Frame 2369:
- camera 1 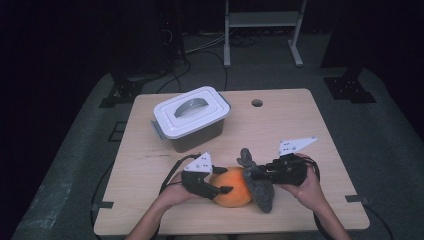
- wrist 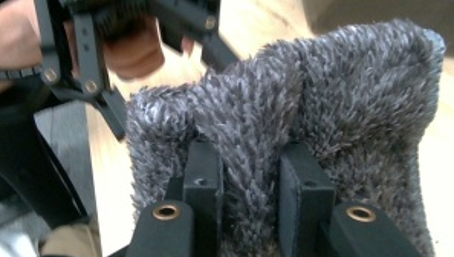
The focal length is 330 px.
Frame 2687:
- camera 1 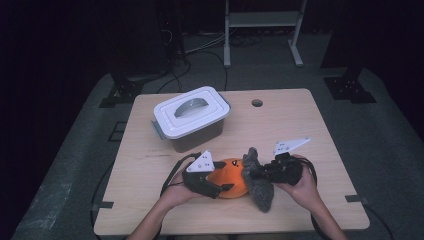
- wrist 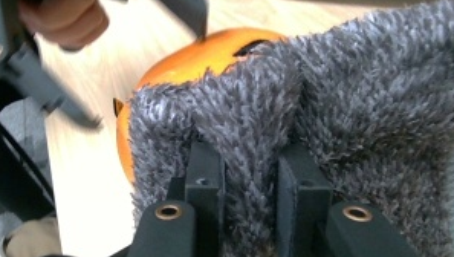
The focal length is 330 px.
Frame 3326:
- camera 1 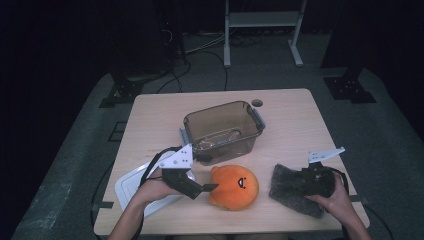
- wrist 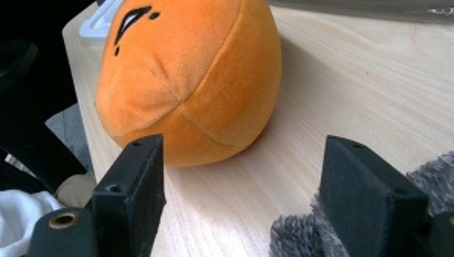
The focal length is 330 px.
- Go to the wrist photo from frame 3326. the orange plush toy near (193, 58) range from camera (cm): 15.7
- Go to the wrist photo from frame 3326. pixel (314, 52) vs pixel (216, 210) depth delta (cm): 4.7
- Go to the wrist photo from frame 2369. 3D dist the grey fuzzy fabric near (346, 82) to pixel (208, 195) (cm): 5.0
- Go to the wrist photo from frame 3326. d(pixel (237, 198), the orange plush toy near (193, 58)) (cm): 9.1
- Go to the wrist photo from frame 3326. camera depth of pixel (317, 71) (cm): 23.9
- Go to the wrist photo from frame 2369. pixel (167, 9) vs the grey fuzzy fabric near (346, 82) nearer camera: grey fuzzy fabric near (346, 82)
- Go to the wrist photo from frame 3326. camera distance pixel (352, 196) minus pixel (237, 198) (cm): -11.8
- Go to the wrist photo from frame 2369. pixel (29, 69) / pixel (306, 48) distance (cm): 32.9
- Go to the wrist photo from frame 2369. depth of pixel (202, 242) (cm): 7.4
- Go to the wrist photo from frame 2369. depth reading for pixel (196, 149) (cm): 8.6
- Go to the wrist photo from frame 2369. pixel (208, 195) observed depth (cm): 7.2
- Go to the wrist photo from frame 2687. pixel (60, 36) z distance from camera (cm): 20.0
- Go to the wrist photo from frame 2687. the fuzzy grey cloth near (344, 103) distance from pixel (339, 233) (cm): 3.3
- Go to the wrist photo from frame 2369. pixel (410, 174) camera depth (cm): 11.2
